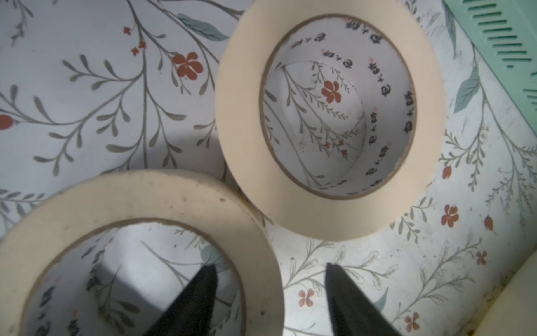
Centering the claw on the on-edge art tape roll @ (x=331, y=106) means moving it 0.042 metres right and 0.065 metres up.
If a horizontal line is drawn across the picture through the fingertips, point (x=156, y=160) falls above it.
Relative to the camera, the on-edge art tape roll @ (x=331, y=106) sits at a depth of 0.125 metres.
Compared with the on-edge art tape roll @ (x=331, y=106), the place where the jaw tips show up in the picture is lower.
